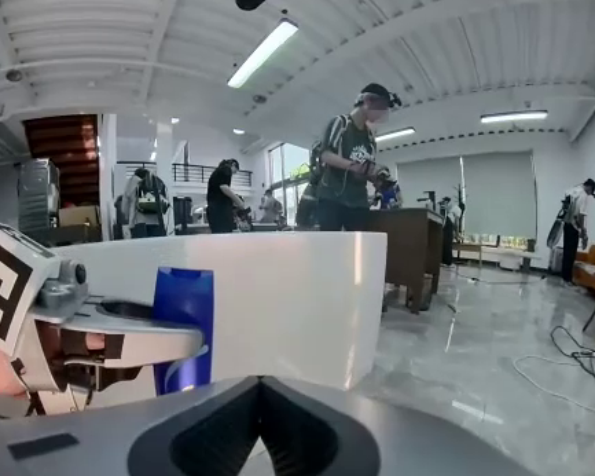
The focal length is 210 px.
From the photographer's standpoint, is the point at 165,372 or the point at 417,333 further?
the point at 417,333

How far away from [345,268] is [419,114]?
4.52m

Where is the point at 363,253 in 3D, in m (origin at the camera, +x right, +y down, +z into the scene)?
(0.204, 0.046, 0.638)

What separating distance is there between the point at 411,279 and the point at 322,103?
346.7cm

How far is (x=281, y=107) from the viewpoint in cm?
360.5

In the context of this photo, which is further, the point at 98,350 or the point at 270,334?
the point at 270,334

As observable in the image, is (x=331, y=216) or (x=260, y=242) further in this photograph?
(x=331, y=216)

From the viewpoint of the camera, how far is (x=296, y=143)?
481.8cm

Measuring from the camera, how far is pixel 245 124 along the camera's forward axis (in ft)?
12.75

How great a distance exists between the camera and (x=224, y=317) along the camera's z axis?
0.32 metres

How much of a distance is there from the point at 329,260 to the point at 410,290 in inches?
57.25

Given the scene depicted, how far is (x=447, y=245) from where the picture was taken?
3.94m

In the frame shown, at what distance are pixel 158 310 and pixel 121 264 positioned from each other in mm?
158

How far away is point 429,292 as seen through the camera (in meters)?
1.55

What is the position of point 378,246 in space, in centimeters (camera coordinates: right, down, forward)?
(28.2, 2.6, 71.6)

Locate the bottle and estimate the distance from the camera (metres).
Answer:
(184,297), 0.139 metres

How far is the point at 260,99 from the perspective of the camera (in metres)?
2.83

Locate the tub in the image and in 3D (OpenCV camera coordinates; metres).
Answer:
(297, 296), at (0.002, 0.128, 0.443)

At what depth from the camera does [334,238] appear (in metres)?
0.53
